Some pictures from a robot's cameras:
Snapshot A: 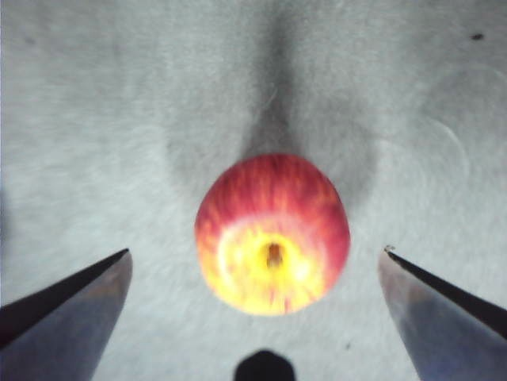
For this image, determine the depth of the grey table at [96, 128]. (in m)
0.228 meters
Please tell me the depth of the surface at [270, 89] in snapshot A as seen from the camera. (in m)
0.204 meters
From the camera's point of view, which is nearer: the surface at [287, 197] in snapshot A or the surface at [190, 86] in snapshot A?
the surface at [287, 197] in snapshot A
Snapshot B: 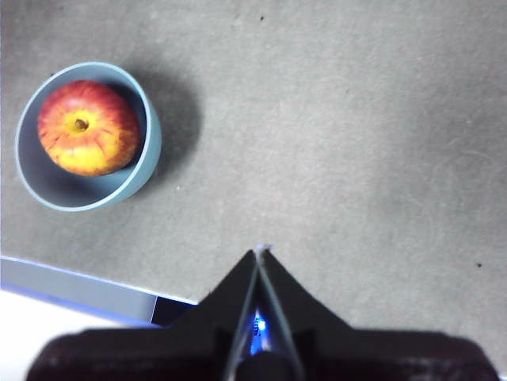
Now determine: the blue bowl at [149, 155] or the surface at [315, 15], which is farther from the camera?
the surface at [315, 15]
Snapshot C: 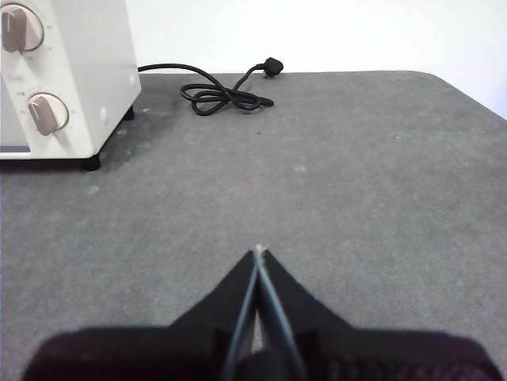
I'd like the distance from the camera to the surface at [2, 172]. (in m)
0.400 meters
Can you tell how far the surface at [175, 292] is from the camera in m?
0.265 meters
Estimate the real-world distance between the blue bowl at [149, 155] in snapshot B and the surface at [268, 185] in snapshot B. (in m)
0.100 meters
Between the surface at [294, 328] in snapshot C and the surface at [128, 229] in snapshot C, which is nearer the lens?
the surface at [294, 328] in snapshot C
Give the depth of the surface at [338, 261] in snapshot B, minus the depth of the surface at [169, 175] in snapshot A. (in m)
0.059 meters
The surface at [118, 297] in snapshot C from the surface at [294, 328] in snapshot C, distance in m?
0.219 meters
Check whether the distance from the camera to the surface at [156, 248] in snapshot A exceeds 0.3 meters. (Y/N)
N
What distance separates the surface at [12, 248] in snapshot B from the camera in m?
0.348 meters
